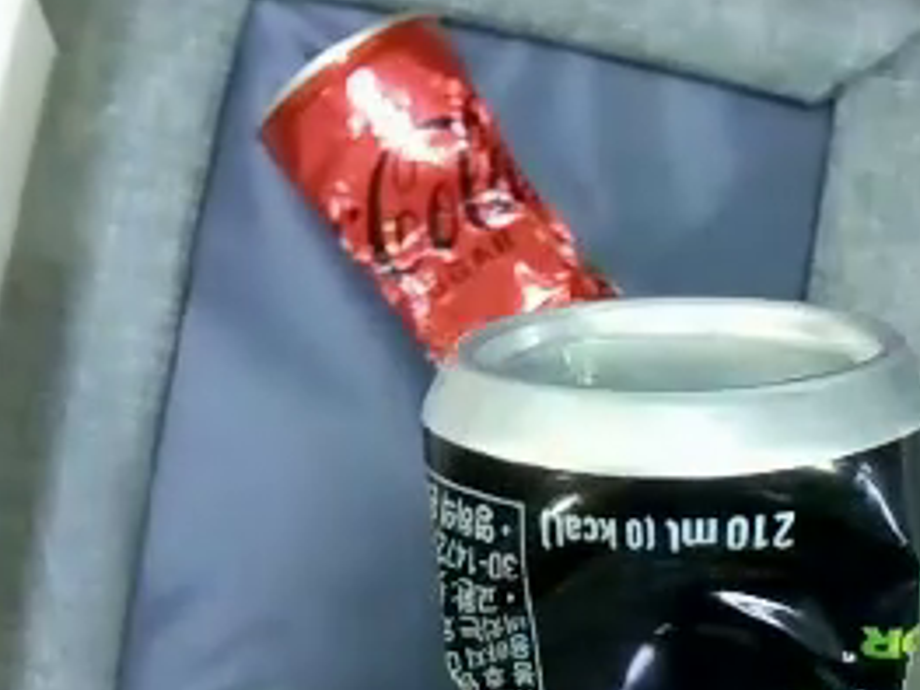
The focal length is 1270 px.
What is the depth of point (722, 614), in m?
0.10
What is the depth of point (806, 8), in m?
0.30
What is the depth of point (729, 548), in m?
0.10
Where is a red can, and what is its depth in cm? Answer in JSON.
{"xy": [386, 138], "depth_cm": 27.1}
